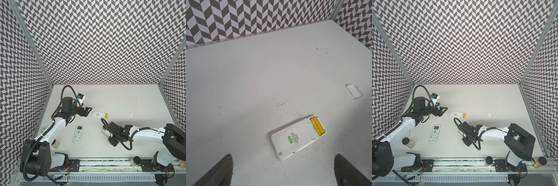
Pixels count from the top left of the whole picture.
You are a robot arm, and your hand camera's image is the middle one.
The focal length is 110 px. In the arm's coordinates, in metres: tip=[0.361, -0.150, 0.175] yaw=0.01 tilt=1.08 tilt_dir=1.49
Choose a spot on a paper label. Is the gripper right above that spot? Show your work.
Paper label: at (292, 139)
Spot straight below the gripper: (266, 171)
Error right in the image ≈ 0.053 m
Error up in the image ≈ 0.056 m
Image right, in the arm's axes = (cos(yaw), sin(yaw)) = (cos(0.01), sin(0.01)) = (1.000, 0.010)
Image up, in the arm's axes = (-sin(yaw), cos(yaw)) = (-0.010, 1.000)
Move = error right × image right + error up × image up = 0.053 × (1.000, 0.010) + 0.056 × (-0.010, 1.000) = (0.052, 0.057) m
New position = tip + move = (0.361, -0.150) + (0.052, 0.057) = (0.413, -0.093) m
Length of the move = √(0.052² + 0.057²) = 0.077 m
Lined up (within 0.02 m)? 0.077 ≥ 0.02, so no
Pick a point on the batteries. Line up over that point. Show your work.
Batteries: at (317, 126)
Spot straight below the gripper: (266, 171)
Error right in the image ≈ 0.121 m
Error up in the image ≈ 0.090 m
Image right, in the arm's axes = (cos(yaw), sin(yaw)) = (cos(0.01), sin(0.01)) = (1.000, 0.010)
Image up, in the arm's axes = (-sin(yaw), cos(yaw)) = (-0.010, 1.000)
Move = error right × image right + error up × image up = 0.121 × (1.000, 0.010) + 0.090 × (-0.010, 1.000) = (0.120, 0.091) m
New position = tip + move = (0.361, -0.150) + (0.120, 0.091) = (0.481, -0.059) m
Length of the move = √(0.120² + 0.091²) = 0.151 m
Lined up to begin with (within 0.02 m)? 0.151 ≥ 0.02, so no
